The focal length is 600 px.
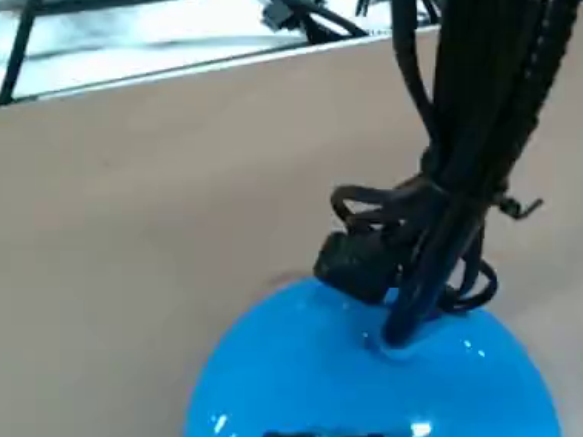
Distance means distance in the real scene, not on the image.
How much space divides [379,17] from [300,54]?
0.064m

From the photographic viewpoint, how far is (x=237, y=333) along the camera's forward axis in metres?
0.224

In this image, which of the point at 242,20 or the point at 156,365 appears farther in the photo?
the point at 242,20

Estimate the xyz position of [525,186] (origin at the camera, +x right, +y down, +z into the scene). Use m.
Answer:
(0.114, -0.016, 0.284)

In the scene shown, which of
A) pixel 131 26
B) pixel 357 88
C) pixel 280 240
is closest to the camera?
pixel 280 240

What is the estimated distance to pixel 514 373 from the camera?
0.718 ft

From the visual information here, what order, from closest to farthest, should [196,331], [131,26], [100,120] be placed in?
[196,331]
[100,120]
[131,26]

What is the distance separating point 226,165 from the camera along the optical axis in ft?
0.919

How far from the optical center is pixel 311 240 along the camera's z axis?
0.260 metres

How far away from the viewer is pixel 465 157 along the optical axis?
13.0 cm

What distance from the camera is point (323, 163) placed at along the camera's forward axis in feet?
0.929

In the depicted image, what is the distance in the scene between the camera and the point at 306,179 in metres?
0.278

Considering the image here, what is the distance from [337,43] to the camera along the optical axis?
12.92 inches

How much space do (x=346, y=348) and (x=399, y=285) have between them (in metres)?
0.043

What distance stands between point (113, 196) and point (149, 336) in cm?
6.8

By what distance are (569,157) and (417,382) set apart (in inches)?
6.09

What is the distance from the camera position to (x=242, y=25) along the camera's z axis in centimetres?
34.3

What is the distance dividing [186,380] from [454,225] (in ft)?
0.409

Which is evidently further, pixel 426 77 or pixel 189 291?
pixel 426 77

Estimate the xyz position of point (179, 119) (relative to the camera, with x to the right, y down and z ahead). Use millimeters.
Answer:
(-52, -46, 293)

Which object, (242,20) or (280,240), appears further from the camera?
(242,20)

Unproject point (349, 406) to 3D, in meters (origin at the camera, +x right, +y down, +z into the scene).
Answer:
(0.021, 0.069, 0.212)

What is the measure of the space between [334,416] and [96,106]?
0.182 m
